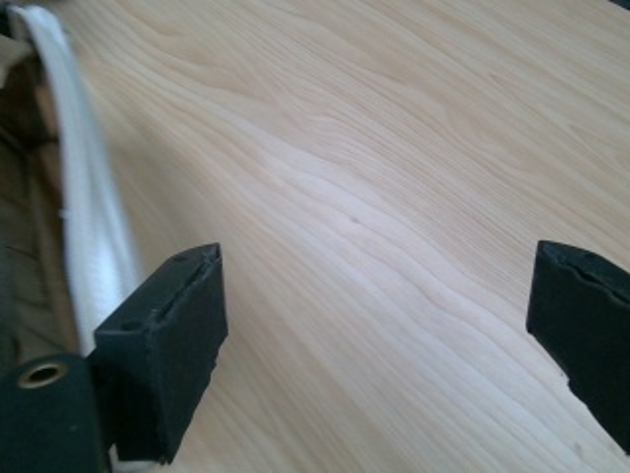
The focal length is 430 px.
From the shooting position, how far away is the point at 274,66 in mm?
342

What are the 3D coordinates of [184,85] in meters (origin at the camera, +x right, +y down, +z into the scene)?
(-0.099, -0.115, 0.330)

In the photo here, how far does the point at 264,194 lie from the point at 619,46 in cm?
34.2

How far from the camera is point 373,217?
0.875ft

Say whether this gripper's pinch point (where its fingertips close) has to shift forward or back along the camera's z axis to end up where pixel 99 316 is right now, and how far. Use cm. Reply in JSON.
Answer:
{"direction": "forward", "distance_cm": 1.8}

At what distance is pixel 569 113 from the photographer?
0.32 metres

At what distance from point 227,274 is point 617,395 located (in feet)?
0.67

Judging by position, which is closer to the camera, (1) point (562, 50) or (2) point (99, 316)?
(2) point (99, 316)

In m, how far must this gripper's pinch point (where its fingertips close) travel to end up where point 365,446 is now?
0.13

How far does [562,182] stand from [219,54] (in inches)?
10.93

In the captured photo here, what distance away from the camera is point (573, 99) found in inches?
12.77

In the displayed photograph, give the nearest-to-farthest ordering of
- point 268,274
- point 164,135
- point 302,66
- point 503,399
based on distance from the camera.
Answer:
point 503,399
point 268,274
point 164,135
point 302,66

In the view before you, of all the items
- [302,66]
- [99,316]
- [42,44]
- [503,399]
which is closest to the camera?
[99,316]

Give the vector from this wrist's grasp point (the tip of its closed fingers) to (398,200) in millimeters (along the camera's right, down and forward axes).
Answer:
(39, -30, 163)

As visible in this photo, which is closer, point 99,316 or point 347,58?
point 99,316

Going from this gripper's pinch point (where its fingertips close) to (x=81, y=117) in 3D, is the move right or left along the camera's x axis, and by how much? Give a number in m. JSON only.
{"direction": "left", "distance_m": 0.105}

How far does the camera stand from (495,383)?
0.21 m

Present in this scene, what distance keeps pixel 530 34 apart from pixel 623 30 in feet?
0.30

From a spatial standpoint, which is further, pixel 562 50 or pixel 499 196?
pixel 562 50

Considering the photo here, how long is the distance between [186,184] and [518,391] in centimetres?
22.8

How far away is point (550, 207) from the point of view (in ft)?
0.89

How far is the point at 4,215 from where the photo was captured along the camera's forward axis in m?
0.22

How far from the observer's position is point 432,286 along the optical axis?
24.2 cm

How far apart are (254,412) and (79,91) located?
6.41 inches

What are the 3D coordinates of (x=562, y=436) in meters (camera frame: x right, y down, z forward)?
(0.120, 0.097, 0.200)

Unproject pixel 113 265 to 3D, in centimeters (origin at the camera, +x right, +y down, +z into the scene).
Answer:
(-6.4, 0.9, 13.9)

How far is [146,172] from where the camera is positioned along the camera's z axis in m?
0.28
